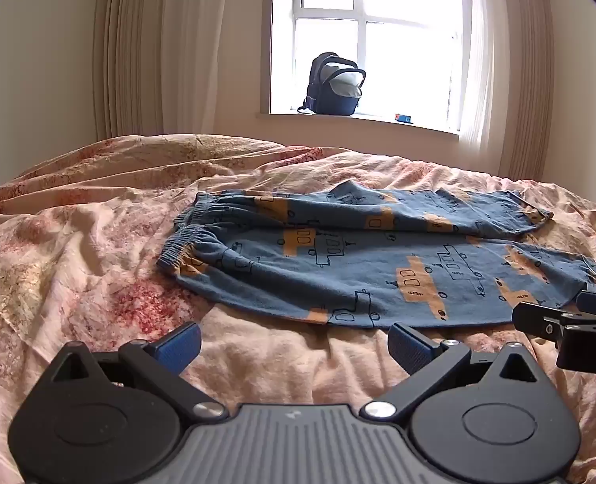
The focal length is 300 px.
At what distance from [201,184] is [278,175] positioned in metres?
0.14

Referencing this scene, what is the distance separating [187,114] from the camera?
1686mm

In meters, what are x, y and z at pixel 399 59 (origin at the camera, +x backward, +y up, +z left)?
(-2.042, 1.560, -0.866)

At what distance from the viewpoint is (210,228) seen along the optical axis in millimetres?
341

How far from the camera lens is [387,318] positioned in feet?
0.79

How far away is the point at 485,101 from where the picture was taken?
1372 mm

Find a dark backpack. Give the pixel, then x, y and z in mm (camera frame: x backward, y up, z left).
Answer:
[335, 85], at (-1695, 1014, -242)

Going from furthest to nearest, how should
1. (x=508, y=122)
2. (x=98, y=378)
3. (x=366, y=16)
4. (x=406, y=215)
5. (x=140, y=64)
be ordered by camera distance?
(x=366, y=16) > (x=140, y=64) > (x=508, y=122) > (x=406, y=215) > (x=98, y=378)

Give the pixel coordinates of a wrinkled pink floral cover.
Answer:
(94, 256)

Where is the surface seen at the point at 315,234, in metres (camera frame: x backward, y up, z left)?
(-0.364, 0.009, -0.022)

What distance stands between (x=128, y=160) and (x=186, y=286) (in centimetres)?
46.7

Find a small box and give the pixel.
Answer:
(403, 117)

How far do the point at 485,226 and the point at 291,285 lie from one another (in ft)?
1.09

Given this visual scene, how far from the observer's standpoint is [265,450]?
0.152ft

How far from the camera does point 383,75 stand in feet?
6.98

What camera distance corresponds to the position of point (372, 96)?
2200 millimetres

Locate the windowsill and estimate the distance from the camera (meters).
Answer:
(377,118), 1.706 meters

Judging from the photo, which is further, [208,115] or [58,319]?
[208,115]

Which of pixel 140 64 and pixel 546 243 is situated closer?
pixel 546 243

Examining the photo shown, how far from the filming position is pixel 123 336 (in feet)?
0.66

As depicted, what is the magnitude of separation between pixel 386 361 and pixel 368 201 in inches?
10.99
